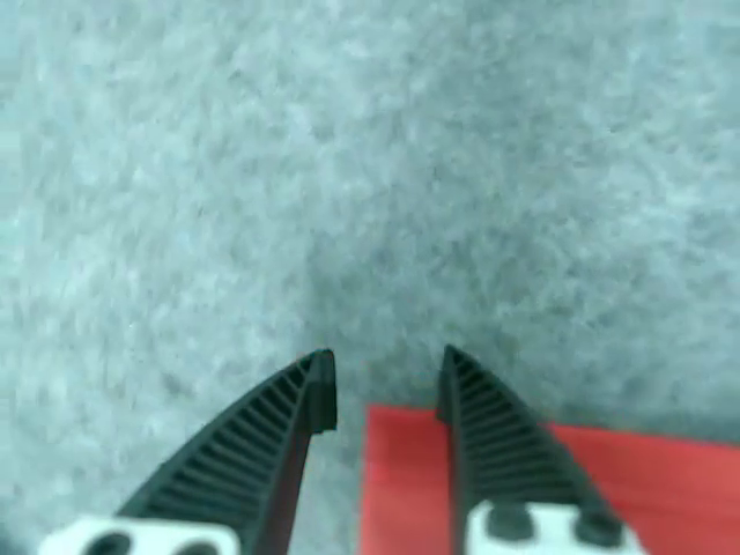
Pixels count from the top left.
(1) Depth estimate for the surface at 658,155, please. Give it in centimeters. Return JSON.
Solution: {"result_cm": 13}
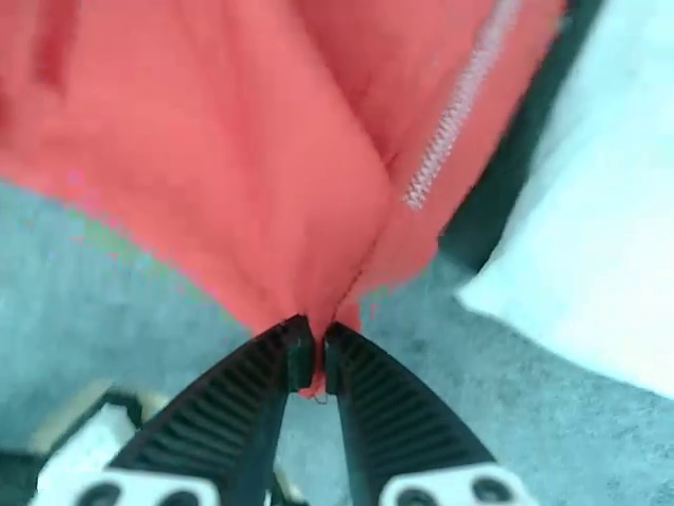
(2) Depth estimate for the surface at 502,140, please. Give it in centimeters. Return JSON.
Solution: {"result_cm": 16}
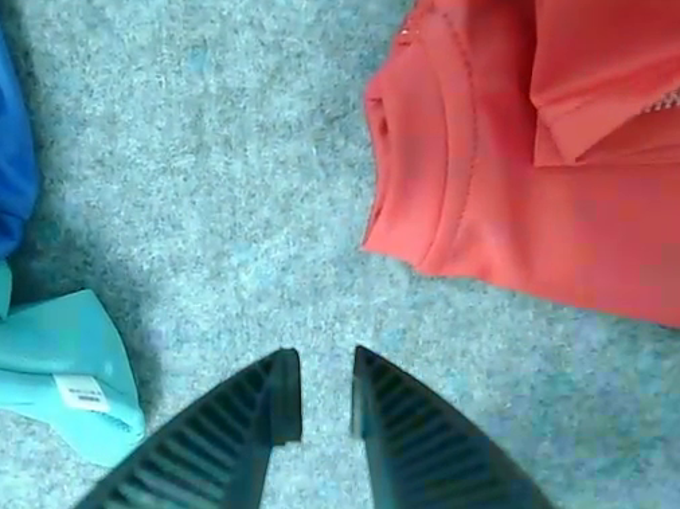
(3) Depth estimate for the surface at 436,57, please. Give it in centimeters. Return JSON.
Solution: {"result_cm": 16}
